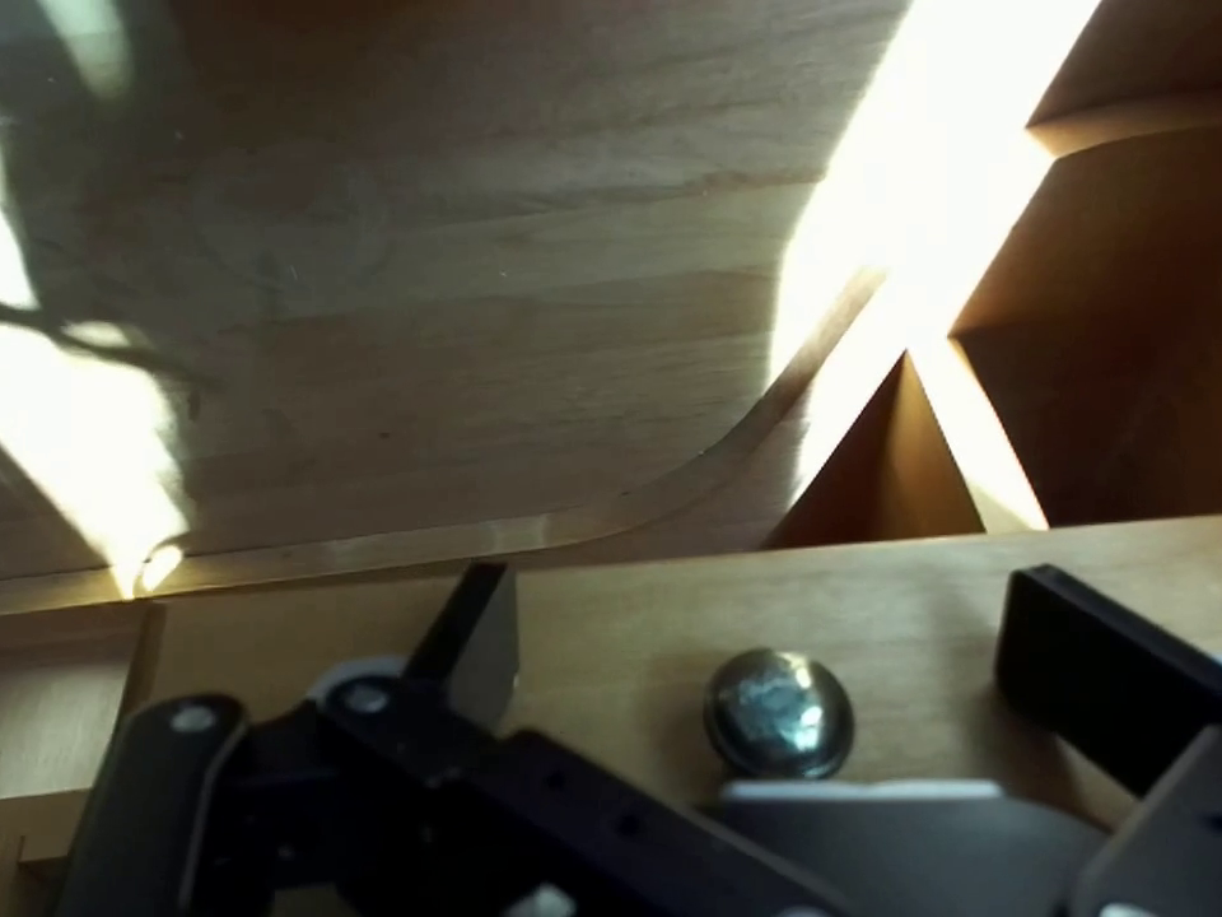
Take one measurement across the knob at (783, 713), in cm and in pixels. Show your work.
Physical size ≈ 2.1 cm
Endpoints: (703, 712), (853, 715)
Size in the image = √((853 − 703)² + (715 − 712)²) = 150 px
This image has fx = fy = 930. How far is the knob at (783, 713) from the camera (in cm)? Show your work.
Distance = focal length × physical size ÷ size in the image = 930 × 2.1 ÷ 150 = 13.0 cm
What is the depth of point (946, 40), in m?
0.255
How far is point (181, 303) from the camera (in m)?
0.303
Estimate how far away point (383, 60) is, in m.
0.246
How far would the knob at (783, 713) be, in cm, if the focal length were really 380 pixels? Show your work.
Distance = focal length × physical size ÷ size in the image = 380 × 2.1 ÷ 150 = 5.3 cm
